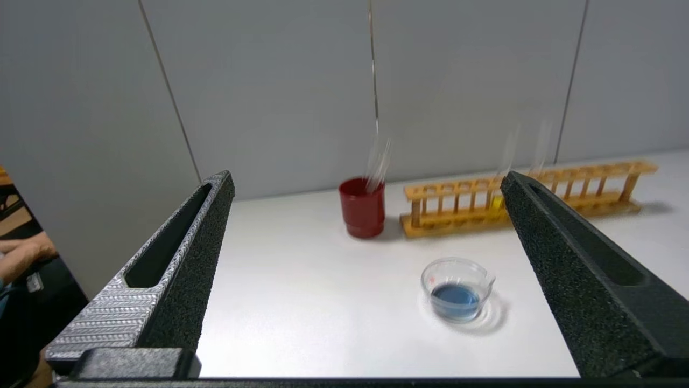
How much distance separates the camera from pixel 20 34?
0.631m

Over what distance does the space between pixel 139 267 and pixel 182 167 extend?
756 mm

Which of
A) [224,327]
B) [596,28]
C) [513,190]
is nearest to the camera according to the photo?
[513,190]

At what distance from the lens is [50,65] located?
25.91 inches

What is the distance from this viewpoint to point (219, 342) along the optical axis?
45.8cm

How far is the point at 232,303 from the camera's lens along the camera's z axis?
516 mm

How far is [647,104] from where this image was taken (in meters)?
0.715

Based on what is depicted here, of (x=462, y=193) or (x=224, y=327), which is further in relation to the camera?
(x=462, y=193)

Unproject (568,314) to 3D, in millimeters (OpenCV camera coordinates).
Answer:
(58, 32, 88)

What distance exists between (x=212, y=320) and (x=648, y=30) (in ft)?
3.004

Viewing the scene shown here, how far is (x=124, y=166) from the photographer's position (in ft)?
2.504

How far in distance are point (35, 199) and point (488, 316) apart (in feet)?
3.196

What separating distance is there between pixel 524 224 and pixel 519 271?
17.32 inches

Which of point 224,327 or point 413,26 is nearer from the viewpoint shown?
point 224,327

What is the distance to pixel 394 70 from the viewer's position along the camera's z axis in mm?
685

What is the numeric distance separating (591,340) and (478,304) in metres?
0.395

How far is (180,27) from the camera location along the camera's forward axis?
637 millimetres

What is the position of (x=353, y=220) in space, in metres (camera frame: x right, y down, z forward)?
(0.022, 0.051, 0.610)

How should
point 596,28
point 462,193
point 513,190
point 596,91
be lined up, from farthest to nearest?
point 596,91, point 596,28, point 462,193, point 513,190

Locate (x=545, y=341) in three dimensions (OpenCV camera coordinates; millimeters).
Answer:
(236, 174, 397)

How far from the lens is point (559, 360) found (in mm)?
377

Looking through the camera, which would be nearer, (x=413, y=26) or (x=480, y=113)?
(x=413, y=26)

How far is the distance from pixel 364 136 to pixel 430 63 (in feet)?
0.642
